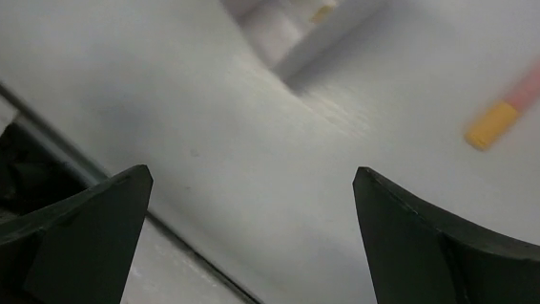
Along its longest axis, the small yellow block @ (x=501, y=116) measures 49 millimetres.
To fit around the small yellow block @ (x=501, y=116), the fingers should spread 24 millimetres.
